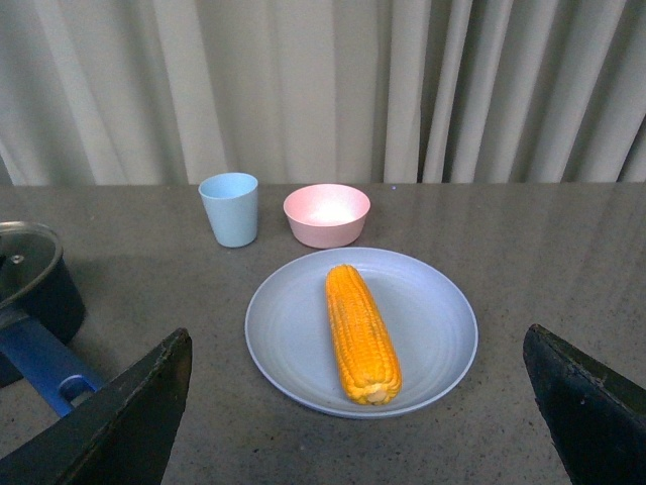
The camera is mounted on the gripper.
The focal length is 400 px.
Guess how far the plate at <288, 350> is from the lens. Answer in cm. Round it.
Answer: 38 centimetres.
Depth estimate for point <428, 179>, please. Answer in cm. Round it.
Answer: 70 centimetres.
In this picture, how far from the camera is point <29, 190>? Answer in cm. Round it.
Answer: 70 centimetres.
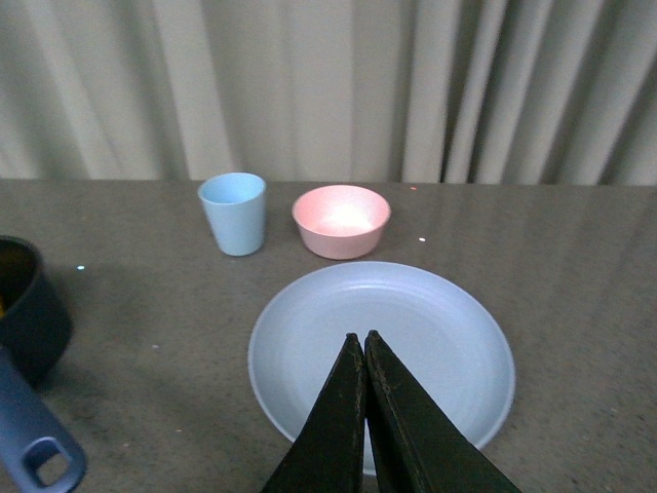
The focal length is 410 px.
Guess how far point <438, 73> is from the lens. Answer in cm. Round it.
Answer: 54 centimetres.
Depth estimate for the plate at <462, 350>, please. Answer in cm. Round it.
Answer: 37 centimetres.
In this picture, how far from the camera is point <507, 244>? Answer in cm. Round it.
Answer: 52 centimetres.
